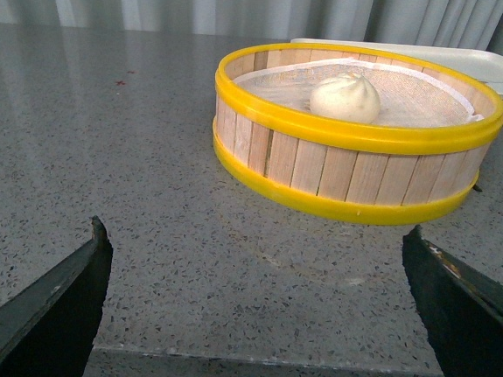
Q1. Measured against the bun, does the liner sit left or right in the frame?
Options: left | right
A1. right

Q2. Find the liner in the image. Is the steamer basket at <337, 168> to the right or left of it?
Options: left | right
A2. left

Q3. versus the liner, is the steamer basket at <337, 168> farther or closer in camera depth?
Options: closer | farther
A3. closer

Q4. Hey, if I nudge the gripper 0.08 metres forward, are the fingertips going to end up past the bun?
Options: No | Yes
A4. No

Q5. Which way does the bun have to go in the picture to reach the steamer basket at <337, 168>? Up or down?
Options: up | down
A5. down

